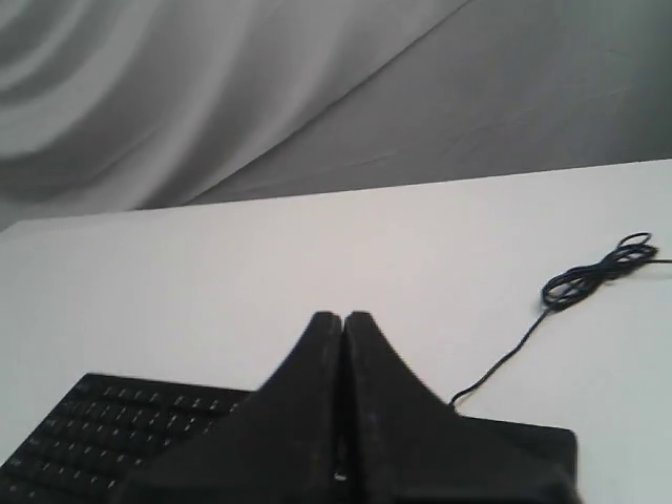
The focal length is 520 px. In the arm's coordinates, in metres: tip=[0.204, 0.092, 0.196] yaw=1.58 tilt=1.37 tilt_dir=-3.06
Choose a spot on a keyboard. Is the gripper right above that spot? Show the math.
Keyboard: pixel (112, 422)
Spot straight below the gripper: below the picture
Gap right in the picture ≈ -0.249 m
Gap up in the picture ≈ 0.191 m
Picture right, in the arm's axes = (cos(yaw), sin(yaw)) = (cos(1.58), sin(1.58)) = (-0.009, 1.000)
Picture up, in the arm's axes = (-sin(yaw), cos(yaw)) = (-1.000, -0.009)
Move = gap right × picture right + gap up × picture up = -0.249 × (-0.009, 1.000) + 0.191 × (-1.000, -0.009) = (-0.189, -0.251) m
New position = tip + move = (0.204, 0.092) + (-0.189, -0.251) = (0.015, -0.159) m
Length of the move = √((-0.189)² + (-0.251)²) = 0.314 m
Lined up (within 0.02 m)? 0.314 ≥ 0.02, so no
